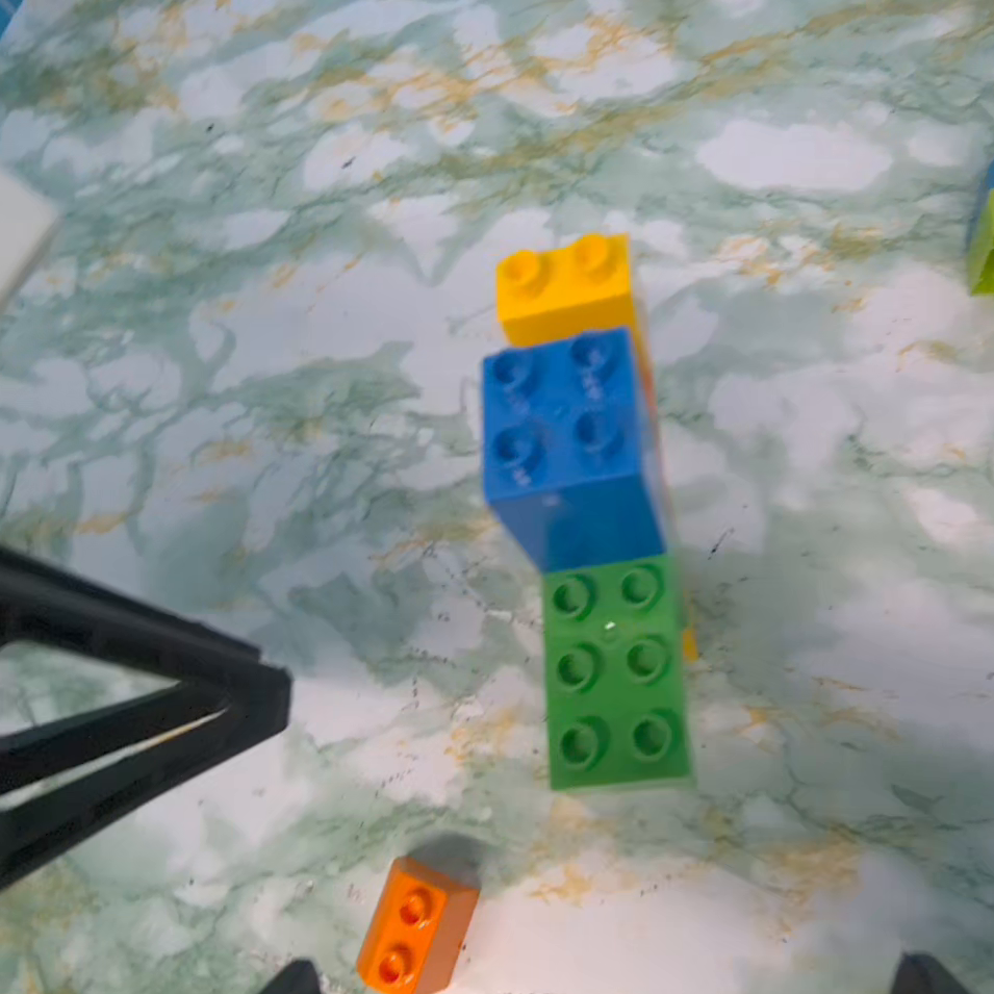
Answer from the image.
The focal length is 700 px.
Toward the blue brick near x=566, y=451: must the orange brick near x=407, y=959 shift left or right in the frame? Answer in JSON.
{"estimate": "right"}
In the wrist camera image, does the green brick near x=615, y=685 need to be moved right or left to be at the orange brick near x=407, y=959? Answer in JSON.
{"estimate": "left"}
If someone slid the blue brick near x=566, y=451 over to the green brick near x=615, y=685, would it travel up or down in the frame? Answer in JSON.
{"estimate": "down"}
